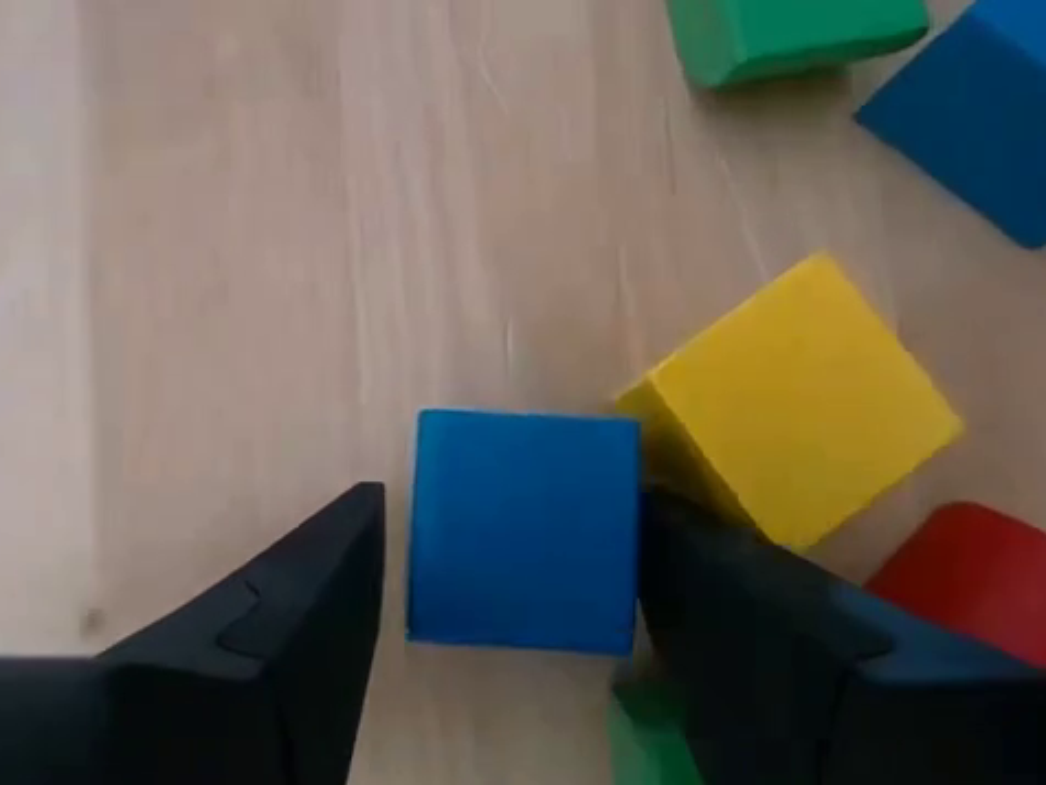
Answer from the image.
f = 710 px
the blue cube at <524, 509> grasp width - 1.1 in.
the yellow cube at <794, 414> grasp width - 1.3 in.
